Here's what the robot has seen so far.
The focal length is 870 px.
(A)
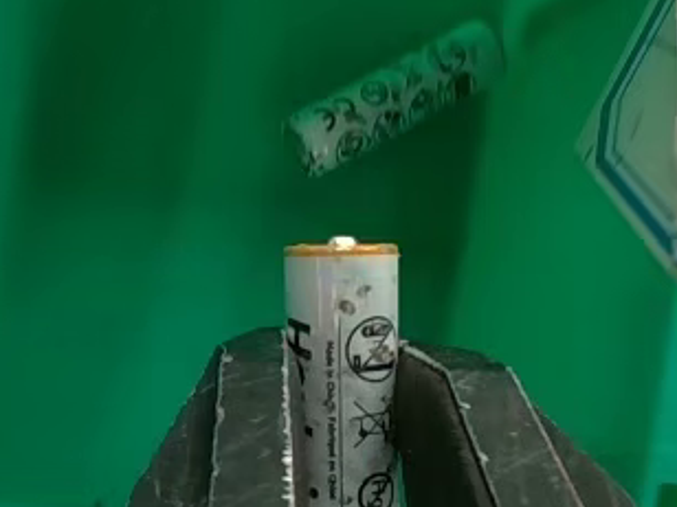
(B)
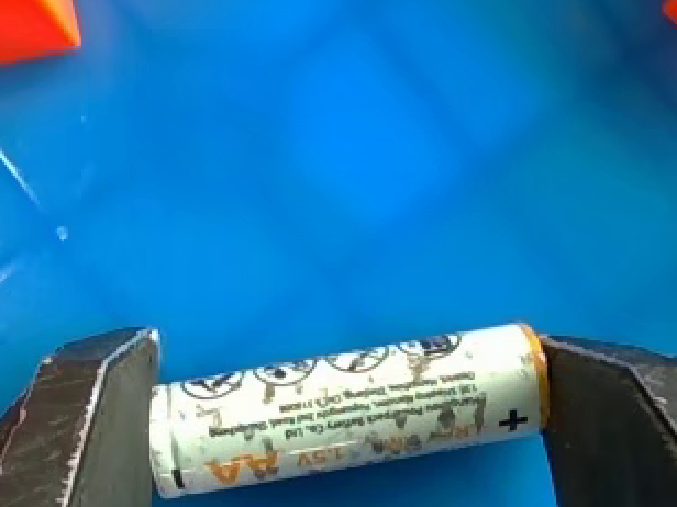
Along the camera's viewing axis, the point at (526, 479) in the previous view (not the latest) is 6.8 centimetres out.
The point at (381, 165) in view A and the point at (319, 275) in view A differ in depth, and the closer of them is the point at (319, 275) in view A.
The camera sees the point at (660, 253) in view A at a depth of 14.6 centimetres.
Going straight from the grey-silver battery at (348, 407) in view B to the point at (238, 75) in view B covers 4.8 centimetres.
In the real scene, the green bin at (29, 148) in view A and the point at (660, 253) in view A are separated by 12.7 centimetres, point to point.
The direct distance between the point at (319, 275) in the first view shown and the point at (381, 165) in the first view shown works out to 11.9 centimetres.
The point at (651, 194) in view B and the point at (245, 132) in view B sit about 5.6 centimetres from each other.
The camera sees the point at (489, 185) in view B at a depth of 12.1 centimetres.
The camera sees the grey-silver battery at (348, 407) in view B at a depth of 10.4 centimetres.
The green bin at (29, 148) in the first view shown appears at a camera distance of 18.4 centimetres.
